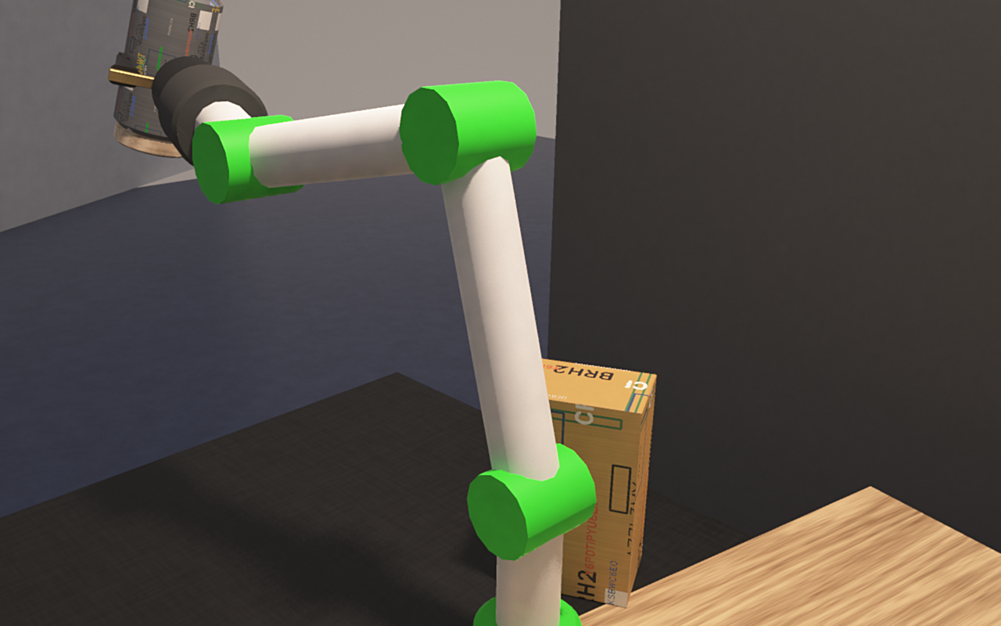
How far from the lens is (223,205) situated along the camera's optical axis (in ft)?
14.35

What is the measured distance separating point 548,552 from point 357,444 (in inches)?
14.46

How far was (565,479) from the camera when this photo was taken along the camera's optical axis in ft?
1.76

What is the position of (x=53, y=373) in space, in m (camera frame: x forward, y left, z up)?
(2.516, 1.250, -0.170)

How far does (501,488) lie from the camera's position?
522mm

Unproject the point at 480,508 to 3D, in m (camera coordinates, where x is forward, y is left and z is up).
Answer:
(0.542, 0.012, -0.118)

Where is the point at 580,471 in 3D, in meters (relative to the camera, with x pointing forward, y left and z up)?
(0.546, -0.049, -0.096)

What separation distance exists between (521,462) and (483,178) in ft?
0.54

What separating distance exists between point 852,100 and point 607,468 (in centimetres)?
48.3

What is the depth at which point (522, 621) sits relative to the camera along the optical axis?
0.56m

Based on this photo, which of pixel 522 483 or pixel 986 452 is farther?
pixel 986 452

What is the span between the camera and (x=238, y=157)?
580 millimetres

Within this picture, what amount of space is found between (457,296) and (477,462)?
92.39 inches

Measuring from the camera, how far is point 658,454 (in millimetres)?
1150

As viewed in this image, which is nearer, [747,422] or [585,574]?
[585,574]

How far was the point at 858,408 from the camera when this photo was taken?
943 mm

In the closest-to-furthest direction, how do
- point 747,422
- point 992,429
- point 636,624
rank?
point 636,624 → point 992,429 → point 747,422

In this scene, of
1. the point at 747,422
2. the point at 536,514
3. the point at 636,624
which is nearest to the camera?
the point at 536,514

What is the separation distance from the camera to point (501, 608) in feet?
1.85

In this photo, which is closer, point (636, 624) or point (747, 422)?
point (636, 624)

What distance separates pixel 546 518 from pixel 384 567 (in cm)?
21.6

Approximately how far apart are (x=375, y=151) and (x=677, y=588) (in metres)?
0.39

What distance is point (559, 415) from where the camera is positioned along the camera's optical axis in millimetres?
612
